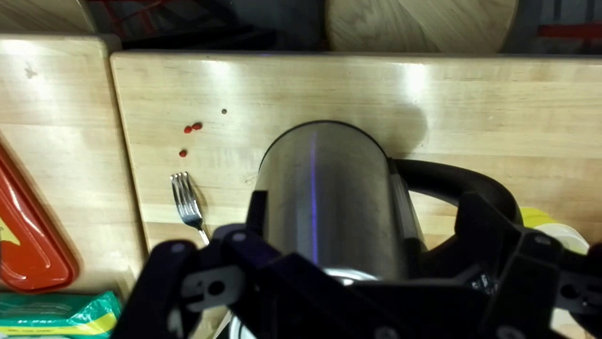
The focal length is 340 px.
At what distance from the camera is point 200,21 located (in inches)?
51.26

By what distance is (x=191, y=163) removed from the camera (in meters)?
0.398

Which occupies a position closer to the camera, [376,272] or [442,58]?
[376,272]

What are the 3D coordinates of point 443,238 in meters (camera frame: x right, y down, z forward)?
(0.173, 0.084, 0.421)

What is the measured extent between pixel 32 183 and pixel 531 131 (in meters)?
0.573

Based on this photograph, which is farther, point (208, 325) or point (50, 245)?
point (208, 325)

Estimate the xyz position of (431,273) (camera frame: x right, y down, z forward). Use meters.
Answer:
(0.074, 0.059, 0.198)

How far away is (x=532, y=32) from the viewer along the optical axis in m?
1.280

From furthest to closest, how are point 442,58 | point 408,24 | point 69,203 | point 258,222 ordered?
point 408,24 → point 69,203 → point 442,58 → point 258,222

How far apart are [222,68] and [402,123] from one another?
19.6 cm

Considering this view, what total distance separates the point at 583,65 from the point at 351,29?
403mm

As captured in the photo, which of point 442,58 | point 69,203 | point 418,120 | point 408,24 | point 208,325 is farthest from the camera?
point 408,24

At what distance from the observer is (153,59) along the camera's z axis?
0.353 metres

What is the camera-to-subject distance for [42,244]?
44.4 cm

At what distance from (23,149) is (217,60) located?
258 mm

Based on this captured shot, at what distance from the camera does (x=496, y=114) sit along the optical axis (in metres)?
0.356

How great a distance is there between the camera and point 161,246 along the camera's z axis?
0.349 feet

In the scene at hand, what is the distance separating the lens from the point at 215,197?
415 millimetres

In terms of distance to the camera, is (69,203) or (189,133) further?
(69,203)

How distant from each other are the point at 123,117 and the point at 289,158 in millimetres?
205

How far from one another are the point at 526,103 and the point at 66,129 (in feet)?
1.621

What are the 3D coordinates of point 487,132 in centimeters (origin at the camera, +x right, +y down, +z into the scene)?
(19.6, -3.9, 36.4)

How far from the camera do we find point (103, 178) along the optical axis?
1.351 ft
